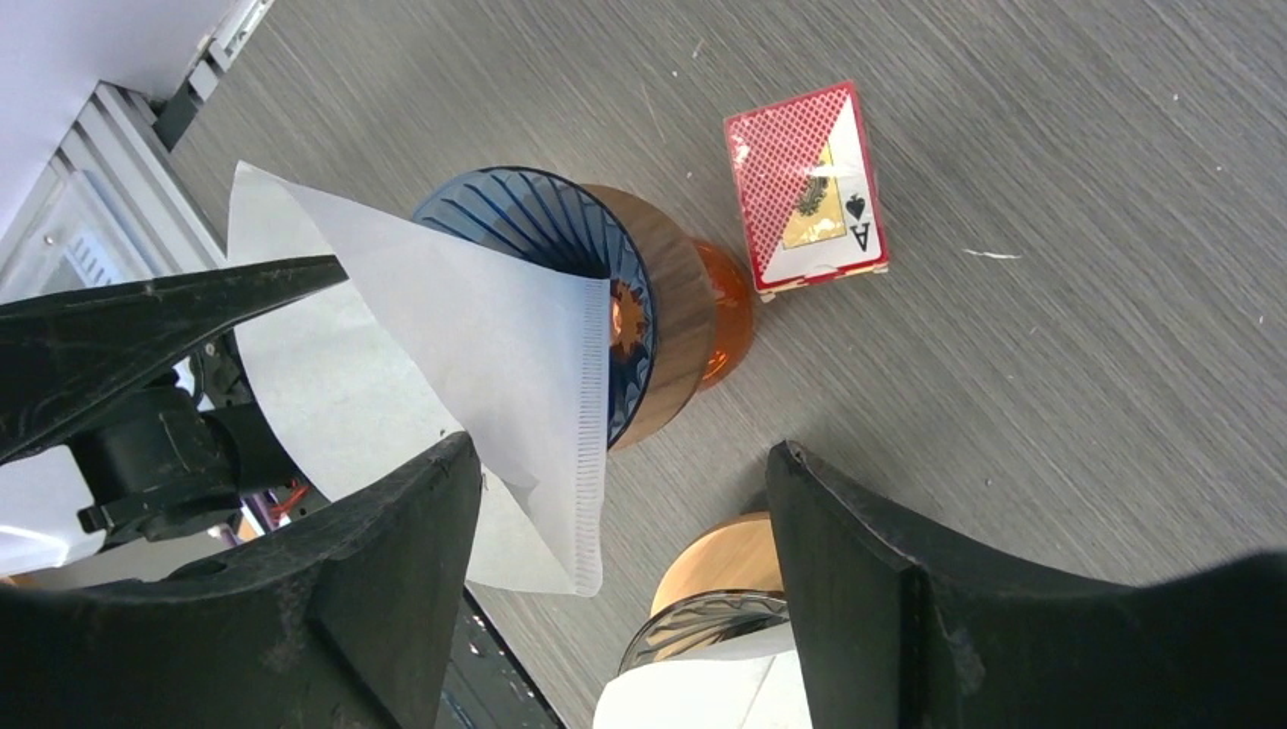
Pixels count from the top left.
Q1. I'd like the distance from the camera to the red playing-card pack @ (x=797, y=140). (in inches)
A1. 12.8 in

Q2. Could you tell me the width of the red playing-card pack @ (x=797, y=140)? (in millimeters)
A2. 65 mm

